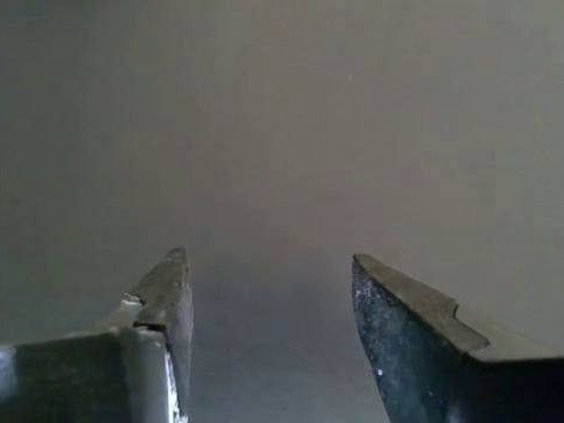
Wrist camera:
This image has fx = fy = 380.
Prompt: What's the depth of the spot at pixel (x=240, y=53) in this frame, in millimeters? Roughly is fine. Return JSON.
Response: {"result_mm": 168}

Prompt: Along the optical axis, what's the offset from the spot at pixel (x=429, y=338) to the spot at pixel (x=135, y=75), in millimeters? Roughly is fine. Return JSON.
Response: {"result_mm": 94}

Prompt: What is the depth value of the spot at pixel (x=316, y=241), in millimeters? Roughly is fine. Return JSON.
Response: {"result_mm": 151}

